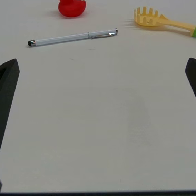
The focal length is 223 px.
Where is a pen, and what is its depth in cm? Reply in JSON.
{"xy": [73, 38], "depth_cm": 34.2}
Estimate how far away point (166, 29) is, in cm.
36.4
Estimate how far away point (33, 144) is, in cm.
21.1
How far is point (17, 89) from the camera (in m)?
0.267
